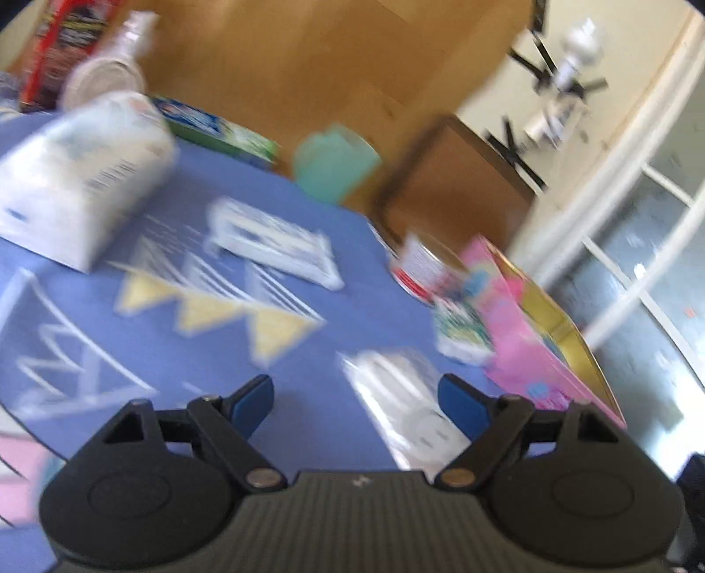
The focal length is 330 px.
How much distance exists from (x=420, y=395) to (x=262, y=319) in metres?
0.122

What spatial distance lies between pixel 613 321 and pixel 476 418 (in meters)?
0.660

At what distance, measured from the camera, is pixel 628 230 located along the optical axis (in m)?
0.579

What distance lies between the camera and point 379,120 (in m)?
0.470

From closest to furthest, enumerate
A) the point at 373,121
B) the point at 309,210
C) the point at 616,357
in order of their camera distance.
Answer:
the point at 309,210 → the point at 373,121 → the point at 616,357

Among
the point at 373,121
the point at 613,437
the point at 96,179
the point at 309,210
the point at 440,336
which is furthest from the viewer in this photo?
the point at 373,121

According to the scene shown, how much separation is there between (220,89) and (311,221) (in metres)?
0.263

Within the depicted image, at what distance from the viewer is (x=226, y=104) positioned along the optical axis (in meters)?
0.387

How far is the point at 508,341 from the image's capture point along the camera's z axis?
12.44 inches

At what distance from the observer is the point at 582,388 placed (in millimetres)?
316

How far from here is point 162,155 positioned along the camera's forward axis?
0.194 metres

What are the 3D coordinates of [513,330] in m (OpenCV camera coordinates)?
(0.159, 0.028, 0.316)

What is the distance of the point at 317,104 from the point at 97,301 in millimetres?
429

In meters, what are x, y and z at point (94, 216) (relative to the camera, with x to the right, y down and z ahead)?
(-0.136, -0.044, 0.121)

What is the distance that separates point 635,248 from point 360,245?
2.171 ft

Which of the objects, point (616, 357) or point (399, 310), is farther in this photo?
point (616, 357)

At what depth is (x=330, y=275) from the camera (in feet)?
0.869

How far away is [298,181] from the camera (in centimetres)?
43.0

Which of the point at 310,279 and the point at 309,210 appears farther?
the point at 309,210

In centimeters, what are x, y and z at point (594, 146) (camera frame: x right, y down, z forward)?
(57.4, -38.6, 58.8)

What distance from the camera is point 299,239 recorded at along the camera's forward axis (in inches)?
10.67

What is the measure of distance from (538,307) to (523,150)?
12.90 inches

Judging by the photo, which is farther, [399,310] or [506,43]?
[506,43]
